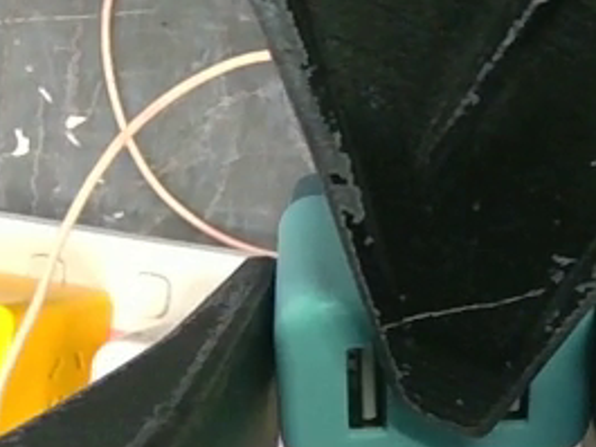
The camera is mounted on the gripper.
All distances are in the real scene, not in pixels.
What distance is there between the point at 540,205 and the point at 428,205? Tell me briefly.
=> They're about 1.2 centimeters apart.
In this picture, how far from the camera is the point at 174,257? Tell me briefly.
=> Close to 36.0 centimeters.
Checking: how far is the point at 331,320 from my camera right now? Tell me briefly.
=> Somewhere near 11.8 centimeters.
